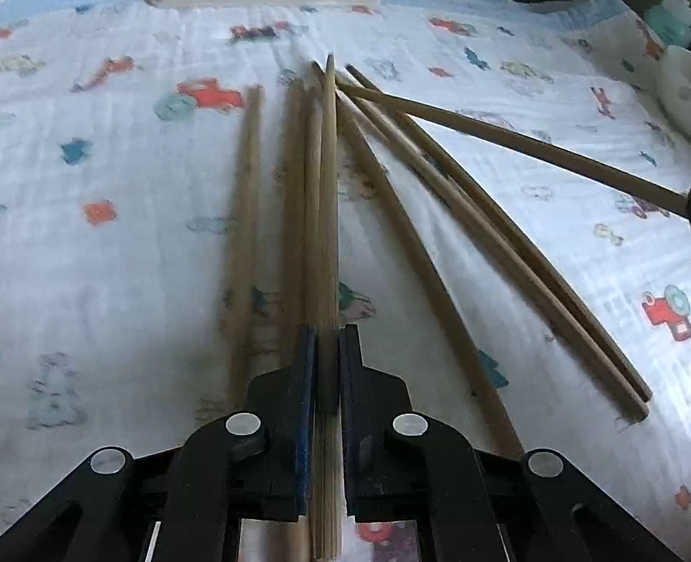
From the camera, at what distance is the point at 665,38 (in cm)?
35.1

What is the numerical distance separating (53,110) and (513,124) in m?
0.272

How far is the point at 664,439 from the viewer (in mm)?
150

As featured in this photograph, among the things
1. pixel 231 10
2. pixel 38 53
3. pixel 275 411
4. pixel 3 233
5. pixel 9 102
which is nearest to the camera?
pixel 275 411

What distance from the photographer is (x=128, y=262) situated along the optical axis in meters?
0.149

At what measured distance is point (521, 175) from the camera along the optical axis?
0.223 m

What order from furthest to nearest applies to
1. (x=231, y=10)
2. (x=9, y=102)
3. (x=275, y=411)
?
(x=231, y=10), (x=9, y=102), (x=275, y=411)

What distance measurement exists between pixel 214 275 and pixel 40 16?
27.9cm

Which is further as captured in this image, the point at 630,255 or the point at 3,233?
the point at 630,255

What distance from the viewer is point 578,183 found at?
0.233 m

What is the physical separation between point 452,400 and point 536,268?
0.076 m

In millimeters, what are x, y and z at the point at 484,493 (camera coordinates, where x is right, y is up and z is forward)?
(23, -36, 65)

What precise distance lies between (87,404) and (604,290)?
22.4cm

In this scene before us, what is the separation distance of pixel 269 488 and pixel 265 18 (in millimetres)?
297

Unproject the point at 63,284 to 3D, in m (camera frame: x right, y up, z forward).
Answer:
(-0.103, -0.004, 0.137)

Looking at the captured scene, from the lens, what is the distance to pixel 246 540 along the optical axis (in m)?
0.110

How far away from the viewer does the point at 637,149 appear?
28.0 cm

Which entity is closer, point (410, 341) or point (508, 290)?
point (410, 341)

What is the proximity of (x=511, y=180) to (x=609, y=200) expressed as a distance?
2.92 inches

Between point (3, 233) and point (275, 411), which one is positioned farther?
point (3, 233)

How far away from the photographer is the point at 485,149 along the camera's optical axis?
229 mm

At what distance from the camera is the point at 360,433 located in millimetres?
82

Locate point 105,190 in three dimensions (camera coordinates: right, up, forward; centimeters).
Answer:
(-10.2, 3.6, 16.3)
